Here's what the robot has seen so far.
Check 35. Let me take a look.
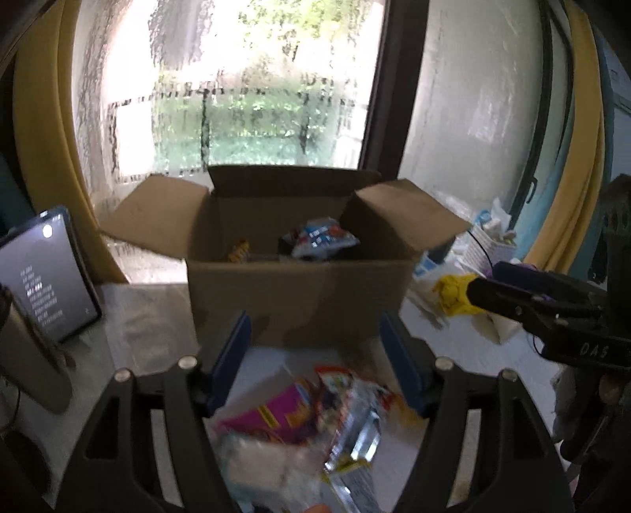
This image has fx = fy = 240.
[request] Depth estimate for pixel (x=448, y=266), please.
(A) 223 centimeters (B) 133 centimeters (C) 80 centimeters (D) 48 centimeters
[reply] D
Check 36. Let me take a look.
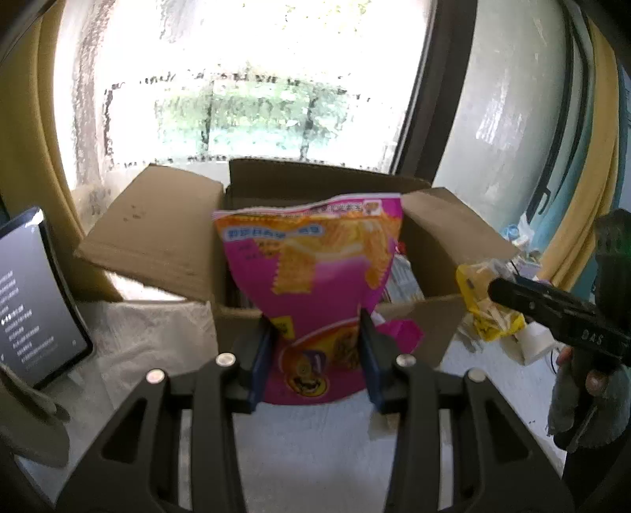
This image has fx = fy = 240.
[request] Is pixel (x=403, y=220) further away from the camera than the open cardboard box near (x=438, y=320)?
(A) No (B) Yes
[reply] B
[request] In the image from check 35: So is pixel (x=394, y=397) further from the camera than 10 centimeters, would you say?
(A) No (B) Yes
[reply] B
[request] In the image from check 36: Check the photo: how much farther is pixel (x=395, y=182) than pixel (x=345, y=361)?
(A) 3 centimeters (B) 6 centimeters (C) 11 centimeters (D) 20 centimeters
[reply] D
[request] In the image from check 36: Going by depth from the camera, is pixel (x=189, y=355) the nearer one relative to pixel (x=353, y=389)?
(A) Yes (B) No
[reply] B
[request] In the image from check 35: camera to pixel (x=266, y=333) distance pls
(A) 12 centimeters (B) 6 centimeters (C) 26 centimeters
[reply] C
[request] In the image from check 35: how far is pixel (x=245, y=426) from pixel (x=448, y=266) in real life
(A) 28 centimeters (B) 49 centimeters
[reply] B
